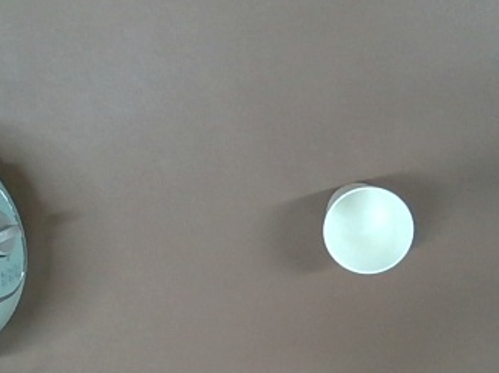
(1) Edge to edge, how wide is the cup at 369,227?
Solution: Approximately 0.075 meters.
